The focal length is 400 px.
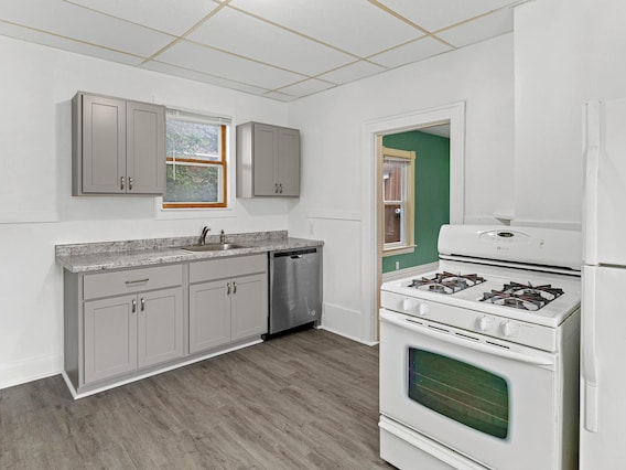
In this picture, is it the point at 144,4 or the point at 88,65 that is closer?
the point at 144,4

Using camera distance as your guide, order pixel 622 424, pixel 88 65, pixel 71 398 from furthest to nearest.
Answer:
pixel 88 65 > pixel 71 398 > pixel 622 424

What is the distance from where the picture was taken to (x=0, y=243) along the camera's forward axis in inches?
121

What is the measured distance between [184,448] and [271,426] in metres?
0.52

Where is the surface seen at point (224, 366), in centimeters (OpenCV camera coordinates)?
(-75, 112, 343)

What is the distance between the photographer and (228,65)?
3589 millimetres

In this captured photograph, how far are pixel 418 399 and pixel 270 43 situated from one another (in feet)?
8.80

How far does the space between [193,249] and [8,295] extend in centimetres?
141

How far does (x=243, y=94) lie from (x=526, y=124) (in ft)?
9.74

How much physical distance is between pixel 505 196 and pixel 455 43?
48.5 inches

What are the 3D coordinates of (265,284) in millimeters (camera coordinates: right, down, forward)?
(-464, 477, 3928)

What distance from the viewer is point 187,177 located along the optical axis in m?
4.13

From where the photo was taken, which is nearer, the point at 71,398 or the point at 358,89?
the point at 71,398

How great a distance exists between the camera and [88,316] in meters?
2.91

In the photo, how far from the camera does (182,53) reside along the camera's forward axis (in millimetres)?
3314

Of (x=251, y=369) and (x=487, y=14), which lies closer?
(x=487, y=14)

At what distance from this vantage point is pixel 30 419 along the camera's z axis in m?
2.63

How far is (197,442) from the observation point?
7.78ft

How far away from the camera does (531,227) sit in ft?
7.62

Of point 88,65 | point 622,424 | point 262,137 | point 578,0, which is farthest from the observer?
point 262,137

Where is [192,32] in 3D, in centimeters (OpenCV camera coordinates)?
(-87, -146, 292)

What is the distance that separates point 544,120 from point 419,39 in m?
1.14

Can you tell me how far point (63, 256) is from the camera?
330cm
